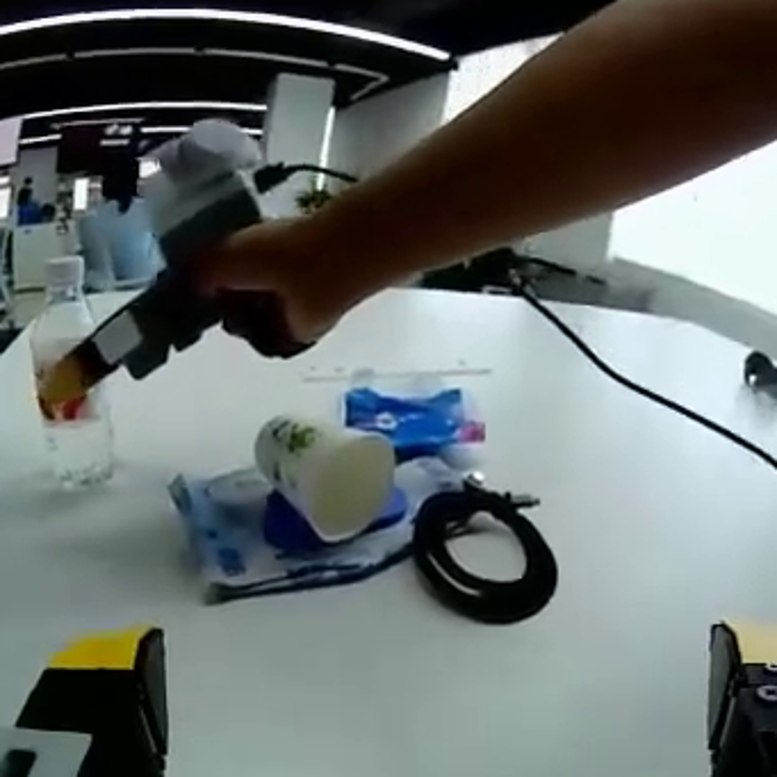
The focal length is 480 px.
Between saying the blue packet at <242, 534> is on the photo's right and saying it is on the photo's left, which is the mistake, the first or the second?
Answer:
the first
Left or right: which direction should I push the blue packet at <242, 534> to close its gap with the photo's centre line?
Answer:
right
